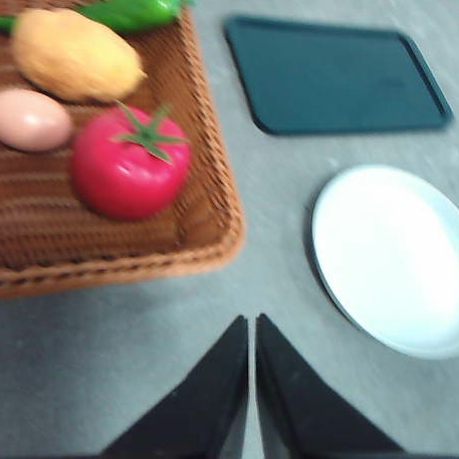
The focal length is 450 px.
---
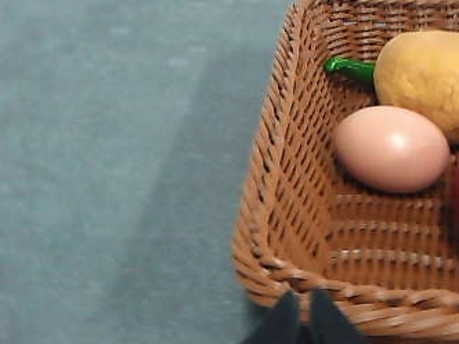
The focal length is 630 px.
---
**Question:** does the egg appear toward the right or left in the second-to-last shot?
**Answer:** left

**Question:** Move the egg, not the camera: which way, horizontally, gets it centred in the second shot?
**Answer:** left

